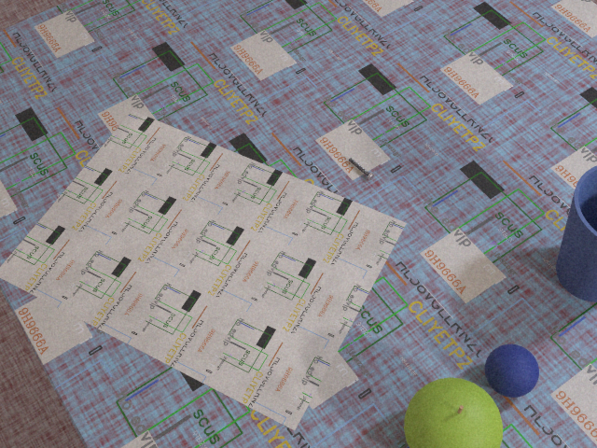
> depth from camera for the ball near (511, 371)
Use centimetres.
roughly 55.0cm
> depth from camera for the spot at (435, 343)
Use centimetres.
roughly 60.5cm
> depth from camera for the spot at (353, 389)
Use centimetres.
roughly 58.6cm
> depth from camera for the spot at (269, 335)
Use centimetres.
roughly 61.3cm
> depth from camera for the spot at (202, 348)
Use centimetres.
roughly 60.9cm
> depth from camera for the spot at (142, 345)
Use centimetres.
roughly 61.2cm
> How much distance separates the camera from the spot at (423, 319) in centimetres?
roughly 61.6cm
